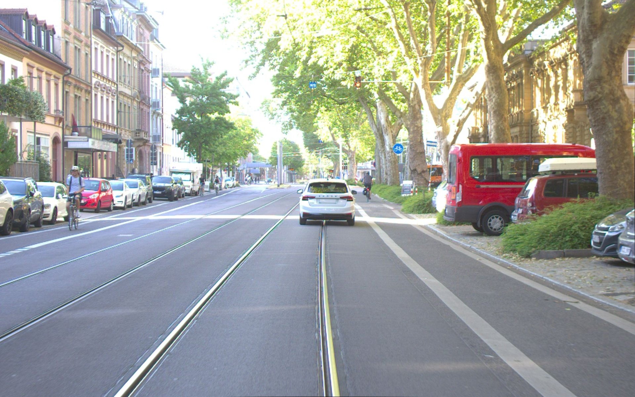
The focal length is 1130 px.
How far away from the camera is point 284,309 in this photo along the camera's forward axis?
42.4 feet

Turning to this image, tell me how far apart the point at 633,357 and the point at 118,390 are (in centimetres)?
488

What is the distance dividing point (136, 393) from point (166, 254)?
13741mm

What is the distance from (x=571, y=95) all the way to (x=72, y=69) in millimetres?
32433

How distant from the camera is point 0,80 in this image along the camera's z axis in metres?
55.5

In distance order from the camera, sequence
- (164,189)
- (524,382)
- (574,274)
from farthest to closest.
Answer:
(164,189) > (574,274) > (524,382)

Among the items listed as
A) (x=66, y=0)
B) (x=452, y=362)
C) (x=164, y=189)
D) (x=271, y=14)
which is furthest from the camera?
(x=164, y=189)

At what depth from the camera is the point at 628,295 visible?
15.6 metres

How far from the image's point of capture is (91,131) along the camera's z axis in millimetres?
75845

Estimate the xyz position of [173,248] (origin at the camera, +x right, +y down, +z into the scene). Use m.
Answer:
(-2.99, 1.12, 23.81)

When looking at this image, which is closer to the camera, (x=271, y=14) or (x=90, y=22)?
(x=271, y=14)

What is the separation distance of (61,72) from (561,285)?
181 ft

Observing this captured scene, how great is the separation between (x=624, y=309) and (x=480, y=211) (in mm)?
16115

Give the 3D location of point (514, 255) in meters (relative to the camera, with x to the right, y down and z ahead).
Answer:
(4.09, 1.25, 23.28)

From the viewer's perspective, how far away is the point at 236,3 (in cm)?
6984

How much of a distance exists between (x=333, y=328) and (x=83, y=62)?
66812 mm

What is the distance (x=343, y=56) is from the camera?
5985cm

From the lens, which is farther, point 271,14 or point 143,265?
point 271,14

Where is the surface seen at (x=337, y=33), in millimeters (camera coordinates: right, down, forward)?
(1075, -7928, 56297)

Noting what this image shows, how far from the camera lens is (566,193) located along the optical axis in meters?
26.1

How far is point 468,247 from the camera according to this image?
2574 cm

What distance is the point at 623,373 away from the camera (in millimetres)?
9409

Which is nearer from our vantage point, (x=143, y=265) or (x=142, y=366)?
(x=142, y=366)
